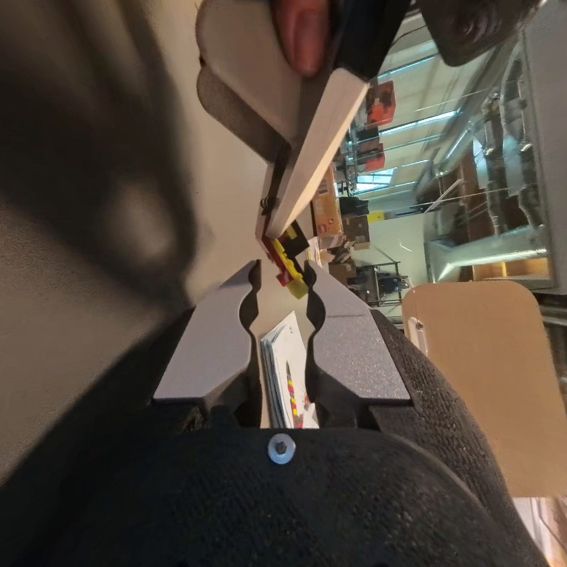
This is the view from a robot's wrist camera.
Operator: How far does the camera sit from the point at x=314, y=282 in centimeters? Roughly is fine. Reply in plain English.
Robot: The depth of the point at x=314, y=282 is 11 cm.
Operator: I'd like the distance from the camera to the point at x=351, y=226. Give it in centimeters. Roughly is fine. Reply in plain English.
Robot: The z-distance from the camera to the point at x=351, y=226 is 402 cm.
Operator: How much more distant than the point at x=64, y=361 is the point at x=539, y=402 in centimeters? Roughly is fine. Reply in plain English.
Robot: The point at x=539, y=402 is more remote from the camera than the point at x=64, y=361 by 32 cm.
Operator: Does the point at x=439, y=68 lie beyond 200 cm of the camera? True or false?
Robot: True
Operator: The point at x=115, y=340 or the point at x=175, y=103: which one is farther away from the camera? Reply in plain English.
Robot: Looking at the point at x=115, y=340 and the point at x=175, y=103, the one further back is the point at x=175, y=103.
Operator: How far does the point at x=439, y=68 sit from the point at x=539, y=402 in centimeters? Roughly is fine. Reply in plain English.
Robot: The point at x=439, y=68 lies at a distance from the point at x=539, y=402 of about 496 cm.
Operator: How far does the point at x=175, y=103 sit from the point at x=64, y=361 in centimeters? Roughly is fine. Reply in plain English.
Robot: The point at x=64, y=361 and the point at x=175, y=103 sit about 13 cm from each other.
